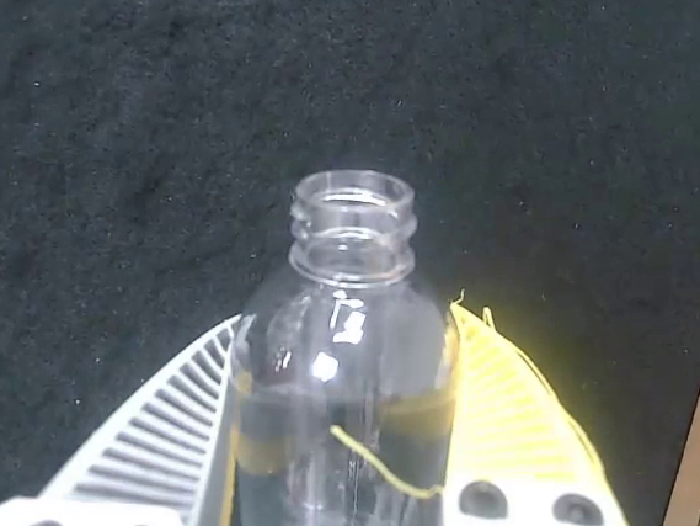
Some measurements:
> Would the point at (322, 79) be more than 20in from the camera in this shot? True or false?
false
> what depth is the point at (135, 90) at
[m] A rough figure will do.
0.20m
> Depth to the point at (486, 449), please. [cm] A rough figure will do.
9cm
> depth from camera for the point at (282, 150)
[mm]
202mm
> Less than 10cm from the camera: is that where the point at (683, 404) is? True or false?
false
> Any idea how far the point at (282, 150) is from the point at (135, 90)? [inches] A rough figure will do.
2in
